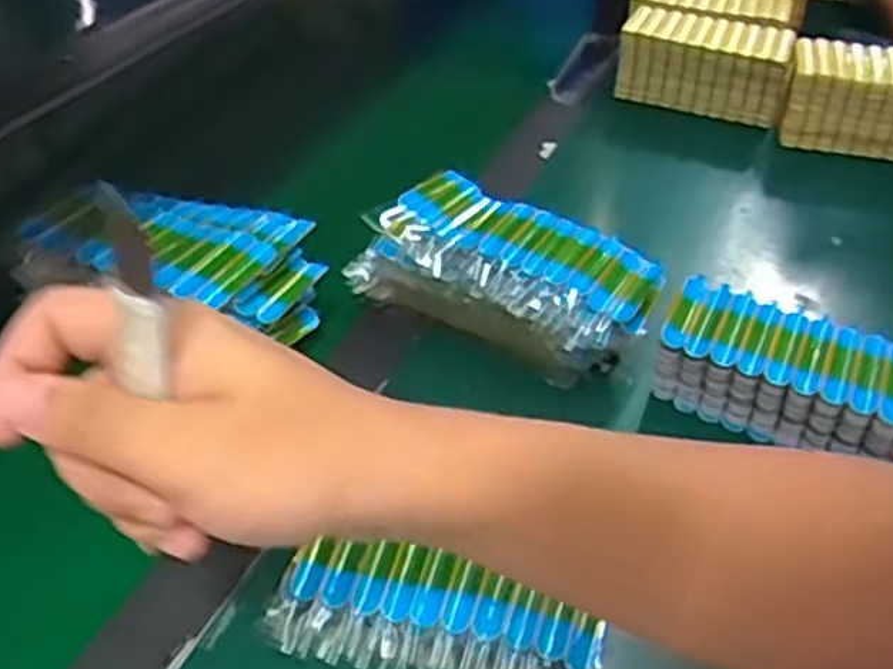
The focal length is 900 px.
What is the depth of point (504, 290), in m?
0.544
